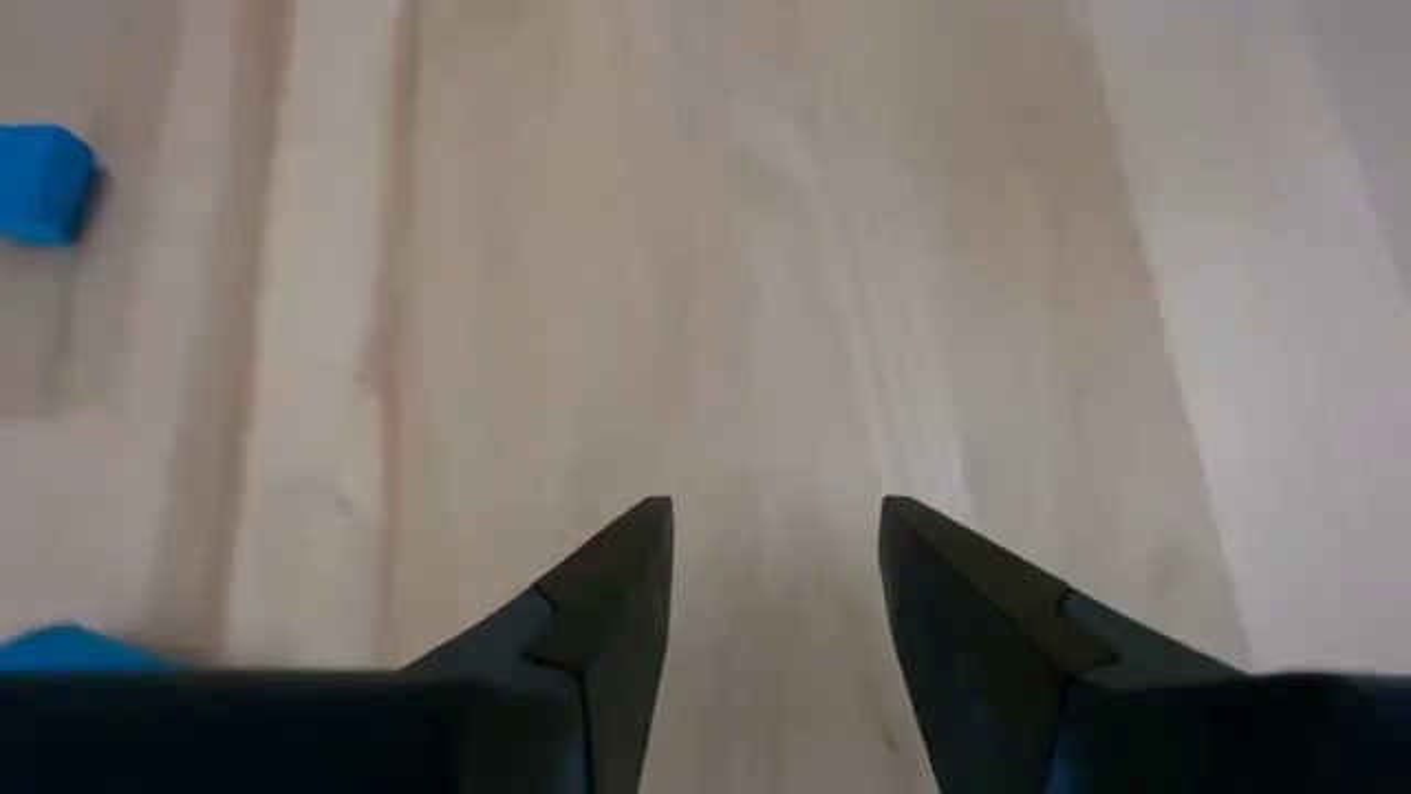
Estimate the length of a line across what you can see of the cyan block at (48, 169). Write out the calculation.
Actual size: about 3.6 cm
Endpoints: (48, 124), (48, 245)
Size in the image = 245 - 124 = 121 px
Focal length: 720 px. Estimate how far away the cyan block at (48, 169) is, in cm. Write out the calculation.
Distance from the camera = focal length * actual size / size in the image = 720 * 3.6 / 121 = 21.4 cm
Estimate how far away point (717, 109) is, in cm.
19.6
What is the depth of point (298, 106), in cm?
22.6
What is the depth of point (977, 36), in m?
0.186
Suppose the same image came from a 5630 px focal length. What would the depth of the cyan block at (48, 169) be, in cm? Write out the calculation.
Distance from the camera = focal length * actual size / size in the image = 5630 * 3.6 / 121 = 167.5 cm
